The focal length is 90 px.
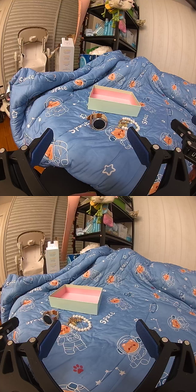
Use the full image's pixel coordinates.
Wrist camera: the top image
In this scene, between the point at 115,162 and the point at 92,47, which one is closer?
the point at 115,162

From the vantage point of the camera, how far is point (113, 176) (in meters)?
0.13

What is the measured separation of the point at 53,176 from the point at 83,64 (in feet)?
2.50

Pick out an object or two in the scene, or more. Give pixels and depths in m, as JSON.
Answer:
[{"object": "rose-gold watch", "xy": [98, 122], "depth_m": 0.255}, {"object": "white carton", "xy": [67, 55], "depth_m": 0.623}, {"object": "baby chair", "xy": [33, 49], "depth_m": 0.973}, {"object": "gold charm", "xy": [129, 122], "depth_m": 0.304}]

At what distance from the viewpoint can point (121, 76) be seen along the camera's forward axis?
0.53 metres

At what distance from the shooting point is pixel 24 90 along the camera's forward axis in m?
0.26

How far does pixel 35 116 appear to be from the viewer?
0.25 meters

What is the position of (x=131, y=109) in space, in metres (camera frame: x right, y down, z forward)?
(0.126, 0.043, 0.328)

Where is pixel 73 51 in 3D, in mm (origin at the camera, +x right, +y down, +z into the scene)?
(-187, -361, 632)

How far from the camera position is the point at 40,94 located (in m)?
0.34

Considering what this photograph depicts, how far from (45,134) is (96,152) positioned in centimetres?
13.5

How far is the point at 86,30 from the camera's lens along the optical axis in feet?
2.93

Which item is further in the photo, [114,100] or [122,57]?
[122,57]

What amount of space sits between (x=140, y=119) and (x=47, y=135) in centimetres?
33.2

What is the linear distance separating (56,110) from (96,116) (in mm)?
136

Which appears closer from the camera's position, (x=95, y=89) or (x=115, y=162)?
(x=115, y=162)

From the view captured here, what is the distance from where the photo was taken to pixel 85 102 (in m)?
0.38

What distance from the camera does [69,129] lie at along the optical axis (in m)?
0.23
